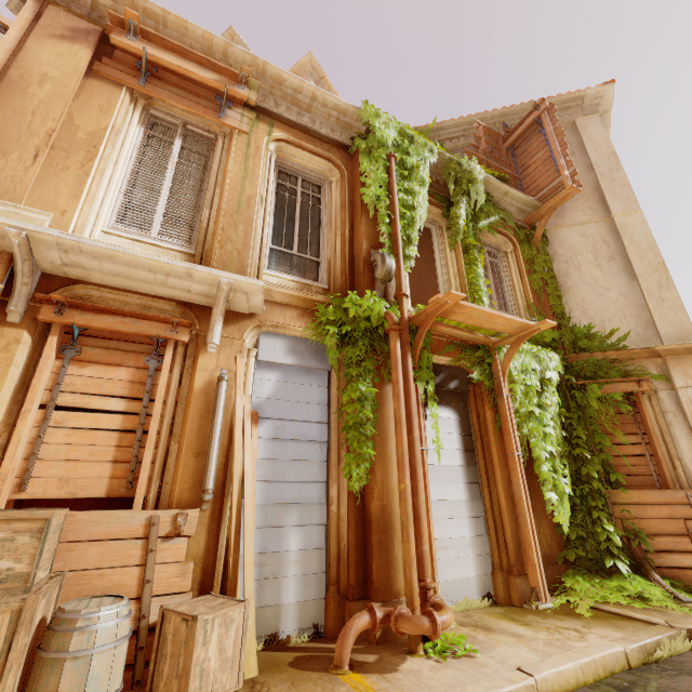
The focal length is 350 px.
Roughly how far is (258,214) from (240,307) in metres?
1.94

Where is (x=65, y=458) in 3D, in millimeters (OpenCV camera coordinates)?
(-2998, 1207, 3697)

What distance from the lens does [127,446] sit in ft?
13.1

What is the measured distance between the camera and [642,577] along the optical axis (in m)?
5.98

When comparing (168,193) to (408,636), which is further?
(168,193)

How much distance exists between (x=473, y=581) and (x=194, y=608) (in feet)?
14.0

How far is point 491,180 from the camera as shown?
8.78m

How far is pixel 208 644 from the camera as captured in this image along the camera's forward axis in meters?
2.97

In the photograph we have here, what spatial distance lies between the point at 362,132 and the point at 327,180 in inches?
54.1

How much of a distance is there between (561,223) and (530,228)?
896 mm

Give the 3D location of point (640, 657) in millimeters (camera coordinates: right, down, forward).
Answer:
(3315, 3509, 3893)

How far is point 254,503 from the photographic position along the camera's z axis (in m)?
4.29

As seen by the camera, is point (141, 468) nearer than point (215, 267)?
Yes

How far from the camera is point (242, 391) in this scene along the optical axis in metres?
4.64

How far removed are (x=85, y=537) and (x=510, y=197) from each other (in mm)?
10838

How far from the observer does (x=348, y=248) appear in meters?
6.49

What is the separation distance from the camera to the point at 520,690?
312 cm

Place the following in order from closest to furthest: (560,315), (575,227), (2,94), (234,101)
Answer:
(2,94)
(234,101)
(560,315)
(575,227)

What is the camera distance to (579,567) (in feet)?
21.0

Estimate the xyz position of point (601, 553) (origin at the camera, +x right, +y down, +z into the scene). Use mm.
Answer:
(4631, 3750, 6266)

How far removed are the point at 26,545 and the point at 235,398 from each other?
2265mm

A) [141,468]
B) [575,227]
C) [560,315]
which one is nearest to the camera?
[141,468]

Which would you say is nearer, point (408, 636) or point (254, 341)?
point (408, 636)
